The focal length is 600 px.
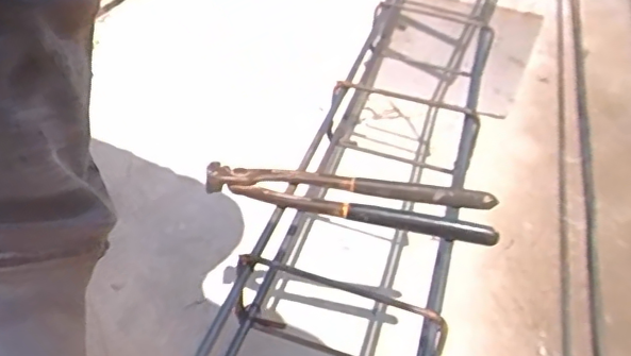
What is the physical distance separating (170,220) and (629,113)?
77.7cm

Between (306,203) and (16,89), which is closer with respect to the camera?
(16,89)

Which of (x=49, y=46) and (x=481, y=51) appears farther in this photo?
(x=481, y=51)

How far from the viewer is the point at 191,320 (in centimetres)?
68.3

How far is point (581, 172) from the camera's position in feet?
2.97

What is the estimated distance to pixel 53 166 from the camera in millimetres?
207

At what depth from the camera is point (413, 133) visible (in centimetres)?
97.9

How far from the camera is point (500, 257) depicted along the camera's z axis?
2.566ft

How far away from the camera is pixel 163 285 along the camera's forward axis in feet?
2.34

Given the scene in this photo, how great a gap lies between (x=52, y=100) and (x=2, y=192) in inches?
1.47

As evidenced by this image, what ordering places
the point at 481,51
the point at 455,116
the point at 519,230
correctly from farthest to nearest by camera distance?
1. the point at 455,116
2. the point at 519,230
3. the point at 481,51

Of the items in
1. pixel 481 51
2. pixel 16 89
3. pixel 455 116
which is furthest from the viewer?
pixel 455 116

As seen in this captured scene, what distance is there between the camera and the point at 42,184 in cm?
20.3

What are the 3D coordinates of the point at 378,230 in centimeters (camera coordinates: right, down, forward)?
(8.5, 7.0, 80.3)

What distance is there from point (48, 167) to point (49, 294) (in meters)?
0.05

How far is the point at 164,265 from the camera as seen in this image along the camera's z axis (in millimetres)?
731

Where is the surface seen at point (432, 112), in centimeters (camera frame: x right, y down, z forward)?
(18.7, -10.5, 95.3)

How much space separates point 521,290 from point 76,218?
637mm

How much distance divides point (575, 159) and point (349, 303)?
0.46m

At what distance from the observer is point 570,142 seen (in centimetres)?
95.7

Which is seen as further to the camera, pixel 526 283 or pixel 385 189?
pixel 526 283

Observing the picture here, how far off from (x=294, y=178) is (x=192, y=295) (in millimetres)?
307

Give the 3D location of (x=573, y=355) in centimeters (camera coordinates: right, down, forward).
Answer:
(28.7, 19.8, 66.5)
